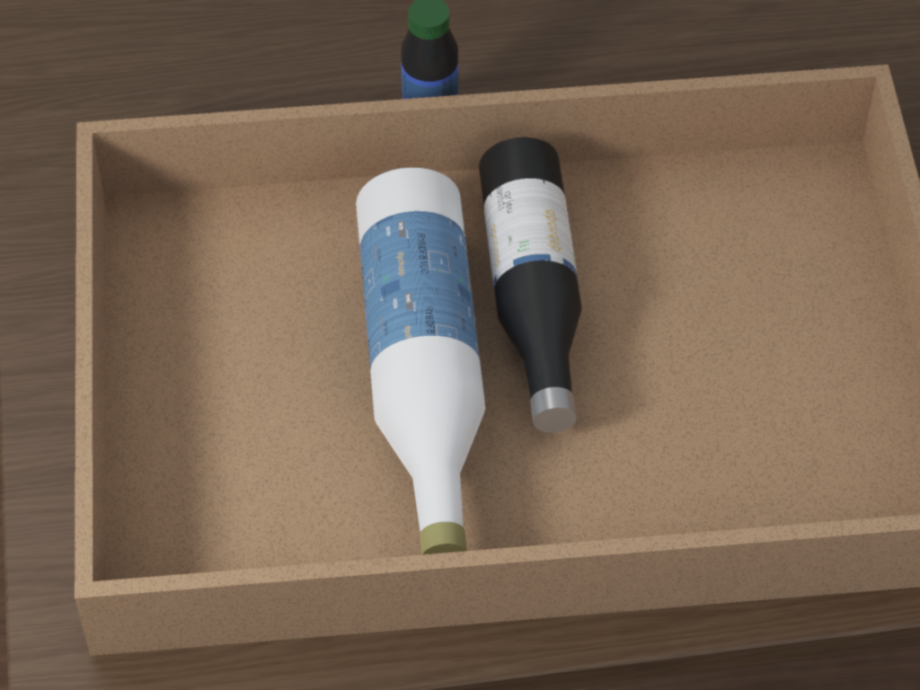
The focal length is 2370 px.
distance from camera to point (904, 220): 6 feet
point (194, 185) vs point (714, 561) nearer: point (714, 561)
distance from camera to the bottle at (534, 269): 5 feet
